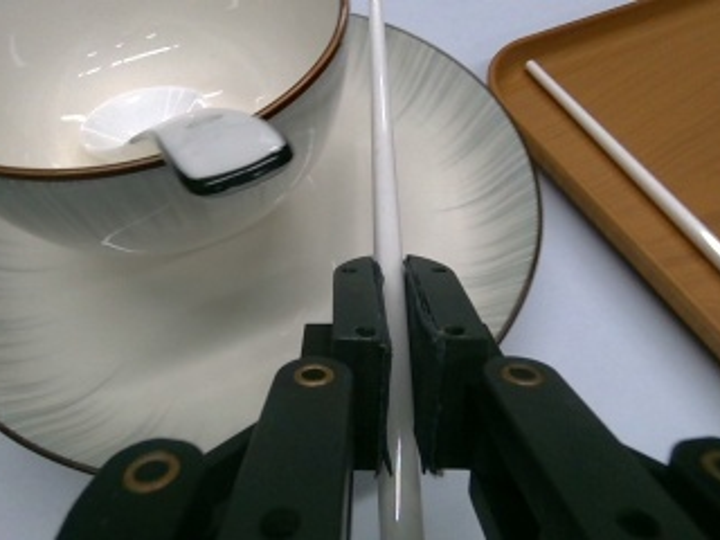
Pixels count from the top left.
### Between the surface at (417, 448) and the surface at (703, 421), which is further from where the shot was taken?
the surface at (703, 421)

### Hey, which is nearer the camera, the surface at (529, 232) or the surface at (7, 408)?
the surface at (7, 408)

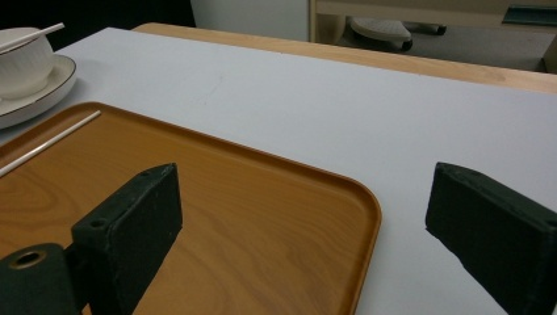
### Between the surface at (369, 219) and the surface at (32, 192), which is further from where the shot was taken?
the surface at (32, 192)

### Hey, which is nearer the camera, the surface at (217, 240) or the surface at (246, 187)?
the surface at (217, 240)

